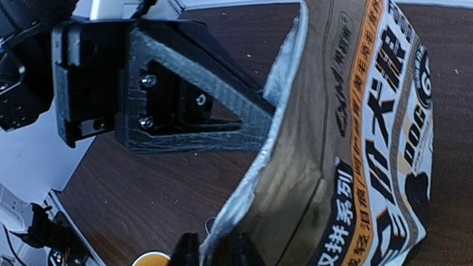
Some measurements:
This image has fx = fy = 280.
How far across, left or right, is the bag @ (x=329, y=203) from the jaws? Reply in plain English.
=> 5.3 centimeters to the right to line up with the bag @ (x=329, y=203).
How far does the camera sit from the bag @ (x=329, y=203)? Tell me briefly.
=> Estimated at 11.5 centimeters.
